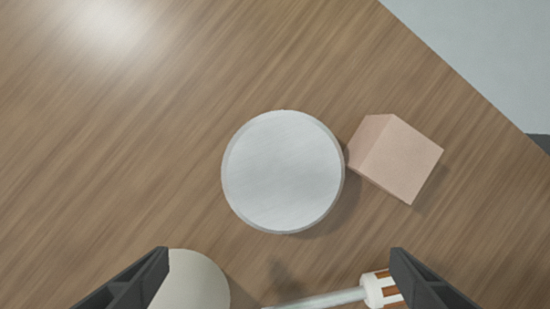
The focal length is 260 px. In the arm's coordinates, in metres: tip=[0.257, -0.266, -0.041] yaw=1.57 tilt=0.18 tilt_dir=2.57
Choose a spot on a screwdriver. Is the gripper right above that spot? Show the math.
Screwdriver: at (369, 291)
Going straight down, the gripper lands at: (274, 219)
Error right in the picture ≈ 0.075 m
Error up in the picture ≈ -0.061 m
Picture right, in the arm's axes = (cos(yaw), sin(yaw)) = (cos(1.57), sin(1.57)) = (0.001, 1.000)
Picture up, in the arm's axes = (-sin(yaw), cos(yaw)) = (-1.000, 0.001)
Move = error right × picture right + error up × picture up = 0.075 × (0.001, 1.000) + (-0.061) × (-1.000, 0.001) = (0.061, 0.075) m
New position = tip + move = (0.257, -0.266) + (0.061, 0.075) = (0.318, -0.191) m
Length of the move = √(0.061² + 0.075²) = 0.097 m
Lined up (within 0.02 m)? 0.097 ≥ 0.02, so no
